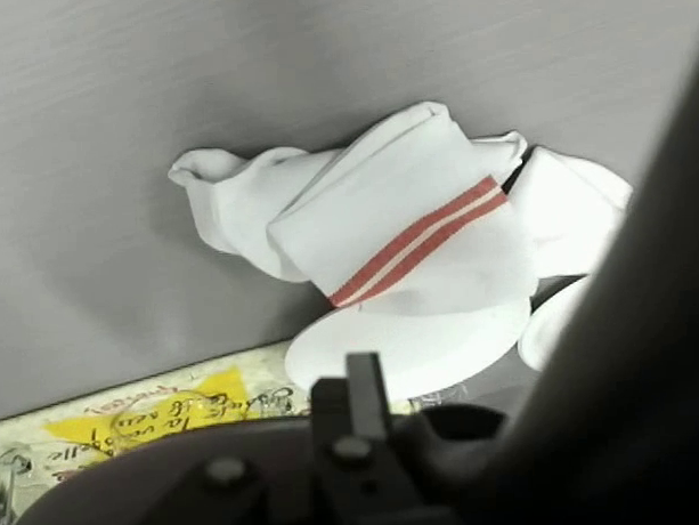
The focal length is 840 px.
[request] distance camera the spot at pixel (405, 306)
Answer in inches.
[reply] 22.7 in
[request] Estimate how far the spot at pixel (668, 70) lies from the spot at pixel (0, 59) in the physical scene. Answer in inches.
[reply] 15.8 in
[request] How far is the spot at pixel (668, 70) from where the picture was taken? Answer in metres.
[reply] 0.544 m
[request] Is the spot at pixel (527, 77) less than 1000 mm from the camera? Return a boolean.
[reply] true
